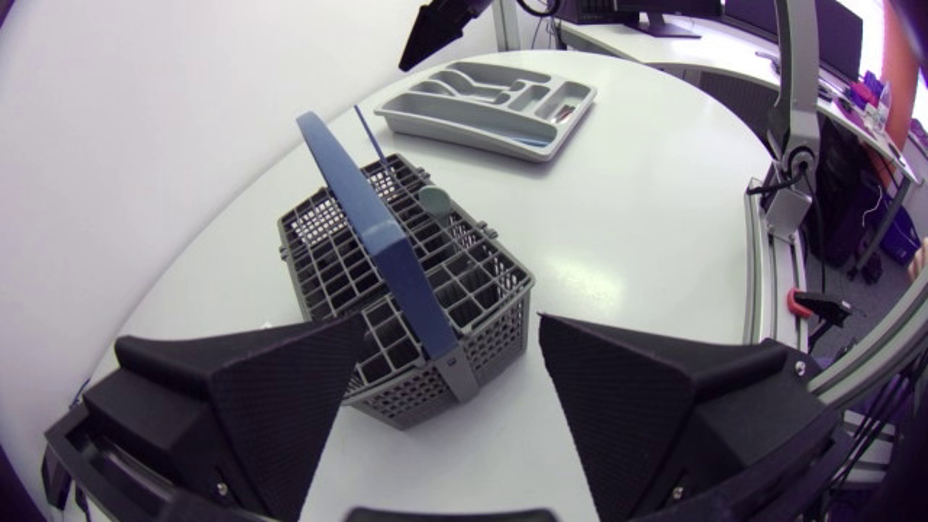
Input: Is the blue handle too wide to grasp if the fingers open to 3 cm? Answer yes or no.
Output: No.
Input: Answer farther or closer: relative to the camera, which way must the blue handle move to reach the basket at <400, 390>?
Output: Farther.
Input: With respect to the blue handle, does the basket at <400, 390> appear down or up in the frame?
Output: Down.
